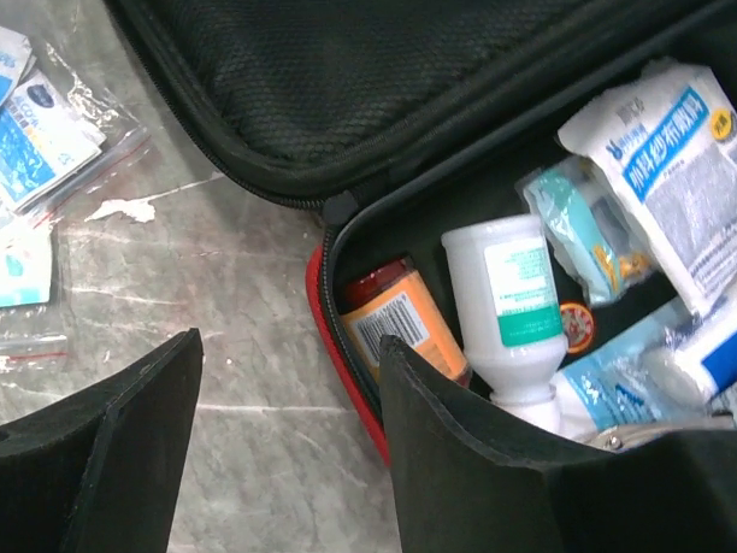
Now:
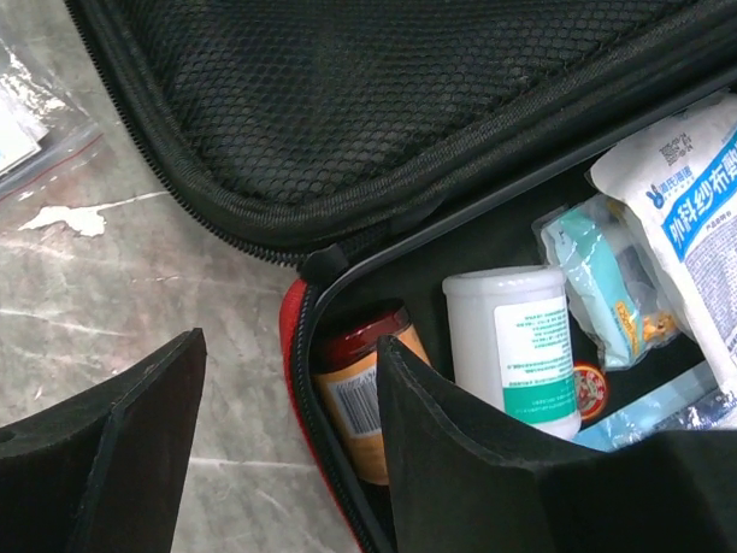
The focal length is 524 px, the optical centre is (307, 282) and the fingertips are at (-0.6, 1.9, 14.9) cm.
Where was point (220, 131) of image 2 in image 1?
[253, 113]
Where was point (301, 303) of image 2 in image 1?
[322, 252]
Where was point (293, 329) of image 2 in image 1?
[317, 277]
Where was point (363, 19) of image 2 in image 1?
[357, 22]
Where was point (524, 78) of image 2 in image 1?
[484, 54]
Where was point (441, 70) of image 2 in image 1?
[419, 53]
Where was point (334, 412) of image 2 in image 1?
[357, 346]
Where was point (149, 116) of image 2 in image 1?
[197, 106]
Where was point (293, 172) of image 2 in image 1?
[310, 138]
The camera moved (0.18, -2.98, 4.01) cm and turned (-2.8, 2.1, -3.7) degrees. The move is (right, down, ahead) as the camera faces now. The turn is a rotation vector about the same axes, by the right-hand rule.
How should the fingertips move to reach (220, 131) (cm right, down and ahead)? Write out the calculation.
In image 1: (253, 113)
Lens distortion: small
With the camera's turn undone = (253, 113) rotated by (2.8, -2.1, 3.7) degrees = (245, 80)
Shift in y = 80 - 131 = -51 px
Pixels from centre = 80 - 282 = -202 px
Depth = (focal length · move down - pixels from centre · move ahead) / shift = (524 · (-2.98) - (-202) · 4.01) / (-51) = (-1561.52 - (-810.02)) / (-51) = -751.5 / (-51) = 14.7 cm
Right of the camera = (x - centre x) · depth / focal length = (220 - 307) · 14.7 / 524 = -2.4 cm
Down from the camera = (y - centre y) · depth / focal length = (131 - 282) · 14.7 / 524 = -4.2 cm
From the fingertips = (right, down, depth) - fingertips = (-2.4, -4.2, 14.7) - (-0.6, 1.9, 14.9) = (-1.8, -6.1, -0.2) cm
Would closing now pinch that exact spot? no
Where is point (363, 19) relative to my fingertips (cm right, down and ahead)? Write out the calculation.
In image 1: (357, 22)
Lens distortion: small
With the camera's turn undone = (357, 22) rotated by (2.8, -2.1, 3.7) degrees = (357, -6)
Shift in y = -6 - 19 = -25 px
Pixels from centre = -6 - 282 = -288 px
Depth = (focal length · move down - pixels from centre · move ahead) / shift = (524 · (-2.98) - (-288) · 4.01) / (-25) = (-1561.52 - (-1154.88)) / (-25) = -406.64 / (-25) = 16.3 cm
Right of the camera = (x - centre x) · depth / focal length = (363 - 307) · 16.3 / 524 = 1.7 cm
Down from the camera = (y - centre y) · depth / focal length = (19 - 282) · 16.3 / 524 = -8.2 cm
From the fingertips = (right, down, depth) - fingertips = (1.7, -8.2, 16.3) - (-0.6, 1.9, 14.9) = (2.3, -10.1, 1.4) cm
Would closing now pinch that exact spot? no
